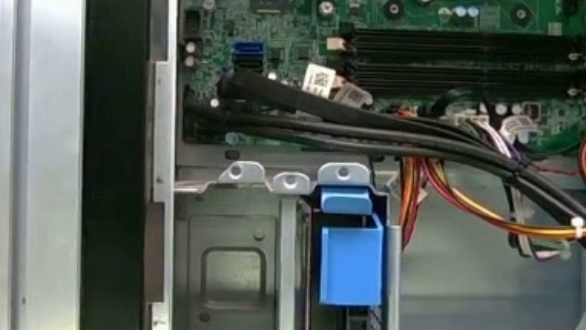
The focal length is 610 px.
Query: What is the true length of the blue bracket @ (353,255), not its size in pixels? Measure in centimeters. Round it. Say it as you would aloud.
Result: four centimetres
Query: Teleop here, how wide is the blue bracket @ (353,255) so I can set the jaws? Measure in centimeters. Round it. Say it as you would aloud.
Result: two centimetres
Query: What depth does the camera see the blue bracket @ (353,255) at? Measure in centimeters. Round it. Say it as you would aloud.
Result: twenty centimetres
